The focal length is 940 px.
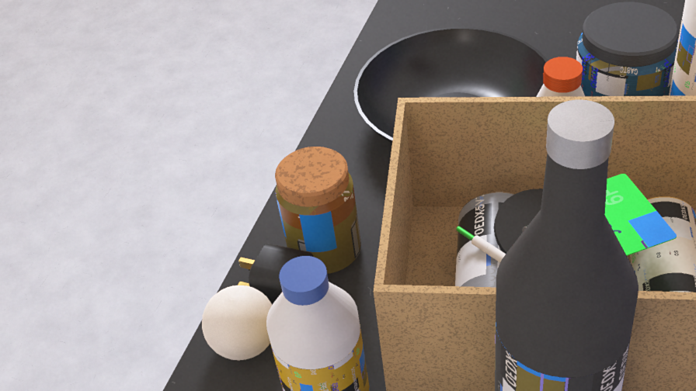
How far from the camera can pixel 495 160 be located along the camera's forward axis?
0.777 meters

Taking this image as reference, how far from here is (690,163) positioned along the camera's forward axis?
0.754m

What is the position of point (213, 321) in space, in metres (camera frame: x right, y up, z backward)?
(-0.100, -0.094, -0.697)

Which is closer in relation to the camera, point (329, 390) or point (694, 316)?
point (694, 316)

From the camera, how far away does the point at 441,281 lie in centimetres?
76.1

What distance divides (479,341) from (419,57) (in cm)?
39.1

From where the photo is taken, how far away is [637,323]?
60.0 centimetres

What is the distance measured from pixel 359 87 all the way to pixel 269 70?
130.9 centimetres

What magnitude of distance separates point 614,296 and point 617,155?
0.296m

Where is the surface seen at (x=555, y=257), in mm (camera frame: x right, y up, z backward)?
(104, -31, -474)

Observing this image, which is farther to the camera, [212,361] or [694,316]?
[212,361]

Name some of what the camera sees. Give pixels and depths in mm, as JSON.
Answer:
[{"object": "plug", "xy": [482, 244], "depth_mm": 688}, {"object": "bottle", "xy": [567, 271], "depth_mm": 474}, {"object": "jar", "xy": [318, 205], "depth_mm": 727}, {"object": "ball", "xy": [237, 322], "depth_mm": 691}]

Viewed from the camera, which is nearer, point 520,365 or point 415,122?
point 520,365

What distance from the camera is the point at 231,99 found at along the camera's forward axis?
6.913 ft

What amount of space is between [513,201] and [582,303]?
0.242m

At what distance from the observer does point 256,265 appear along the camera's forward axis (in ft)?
2.436

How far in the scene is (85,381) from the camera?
159.0 centimetres

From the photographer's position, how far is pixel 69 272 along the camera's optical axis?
1776 millimetres
